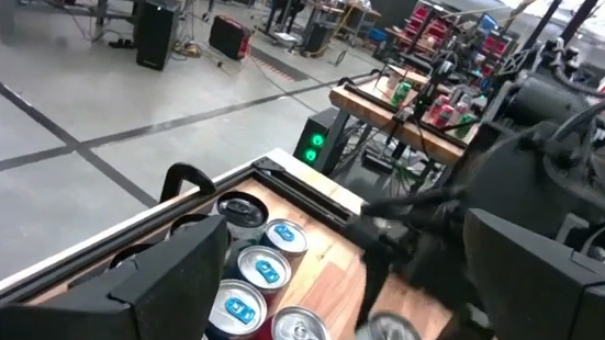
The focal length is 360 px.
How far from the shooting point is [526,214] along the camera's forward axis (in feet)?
0.74

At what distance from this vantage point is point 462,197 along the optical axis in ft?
0.80

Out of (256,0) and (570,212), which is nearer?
(570,212)

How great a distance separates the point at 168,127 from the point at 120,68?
1.04 m

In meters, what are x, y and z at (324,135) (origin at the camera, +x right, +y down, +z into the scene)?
(0.141, -0.222, 2.286)

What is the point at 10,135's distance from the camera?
195.1 centimetres

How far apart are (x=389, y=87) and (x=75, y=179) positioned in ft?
6.06

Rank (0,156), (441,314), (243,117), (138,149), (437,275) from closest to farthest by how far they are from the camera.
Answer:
(437,275) → (441,314) → (0,156) → (138,149) → (243,117)

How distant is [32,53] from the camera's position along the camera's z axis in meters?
2.82

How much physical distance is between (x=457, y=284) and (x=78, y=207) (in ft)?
6.12

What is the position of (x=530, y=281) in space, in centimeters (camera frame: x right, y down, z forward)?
(4.9, 2.4, 7.6)

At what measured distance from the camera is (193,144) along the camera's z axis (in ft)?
8.42

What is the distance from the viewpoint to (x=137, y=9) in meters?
3.39

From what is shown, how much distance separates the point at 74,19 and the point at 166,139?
2.21 m

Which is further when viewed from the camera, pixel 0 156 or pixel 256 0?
pixel 256 0

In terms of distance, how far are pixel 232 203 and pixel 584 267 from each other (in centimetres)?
32.2

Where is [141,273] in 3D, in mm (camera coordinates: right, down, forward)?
(-31, 20, 68)

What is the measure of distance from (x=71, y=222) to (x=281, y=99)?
2.78 metres

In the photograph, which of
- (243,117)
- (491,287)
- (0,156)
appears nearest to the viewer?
(491,287)

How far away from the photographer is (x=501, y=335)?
8.7cm

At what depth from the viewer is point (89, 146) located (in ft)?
6.96

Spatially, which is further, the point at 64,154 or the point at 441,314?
the point at 64,154

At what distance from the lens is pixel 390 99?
1960mm
